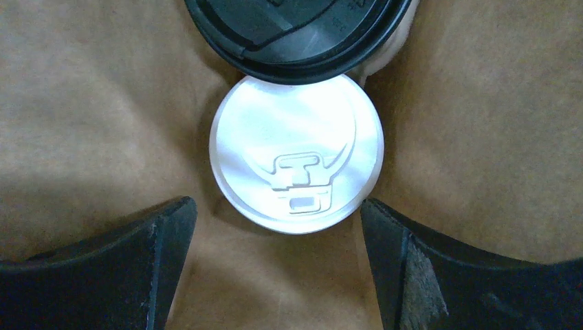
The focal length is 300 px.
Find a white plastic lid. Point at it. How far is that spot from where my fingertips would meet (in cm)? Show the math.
Where the fingertips would meet: pixel (276, 203), depth: about 14.9 cm
White plastic lid: pixel (296, 147), depth: about 15.2 cm
Ahead = object depth - fingertip depth = 15.2 - 14.9 = 0.3 cm
Right of the fingertips: about 1.0 cm
Down from the fingertips: about -2.8 cm
Distance = sqrt(ahead^2 + right^2 + down^2) = sqrt(0.3^2 + 1.0^2 + (-2.8)^2) = 3.0 cm
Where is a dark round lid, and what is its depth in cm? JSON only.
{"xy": [294, 41], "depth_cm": 12.8}
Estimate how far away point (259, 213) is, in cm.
15.0
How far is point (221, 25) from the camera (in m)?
0.130
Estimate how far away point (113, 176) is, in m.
0.113
